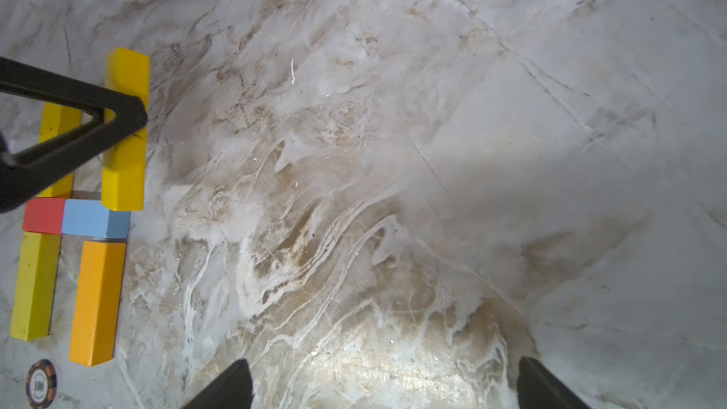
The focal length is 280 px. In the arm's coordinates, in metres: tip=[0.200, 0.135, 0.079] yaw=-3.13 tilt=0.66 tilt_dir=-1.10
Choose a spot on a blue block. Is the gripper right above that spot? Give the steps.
Blue block: pixel (89, 219)
Where the gripper would land: (426, 324)
Error right in the picture ≈ -0.275 m
Error up in the picture ≈ 0.059 m
Picture right, in the arm's axes = (cos(yaw), sin(yaw)) = (cos(-3.13), sin(-3.13)) = (-1.000, -0.012)
Picture up, in the arm's axes = (-sin(yaw), cos(yaw)) = (0.012, -1.000)
Move = error right × picture right + error up × picture up = -0.275 × (-1.000, -0.012) + 0.059 × (0.012, -1.000) = (0.276, -0.056) m
New position = tip + move = (0.200, 0.135) + (0.276, -0.056) = (0.476, 0.079) m
Length of the move = √(0.276² + (-0.056)²) = 0.282 m
Lined up (within 0.02 m)? 0.282 ≥ 0.02, so no
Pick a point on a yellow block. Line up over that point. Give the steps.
Yellow block: pixel (95, 310)
Where the gripper would land: (426, 324)
Error right in the picture ≈ -0.259 m
Error up in the picture ≈ -0.008 m (as if seen from straight overhead; perspective puts the point's pixel above the landing spot)
Picture right, in the arm's axes = (cos(yaw), sin(yaw)) = (cos(-3.13), sin(-3.13)) = (-1.000, -0.012)
Picture up, in the arm's axes = (-sin(yaw), cos(yaw)) = (0.012, -1.000)
Move = error right × picture right + error up × picture up = -0.259 × (-1.000, -0.012) + (-0.008) × (0.012, -1.000) = (0.259, 0.011) m
New position = tip + move = (0.200, 0.135) + (0.259, 0.011) = (0.459, 0.146) m
Length of the move = √(0.259² + 0.011²) = 0.259 m
Lined up to begin with (within 0.02 m)? 0.259 ≥ 0.02, so no
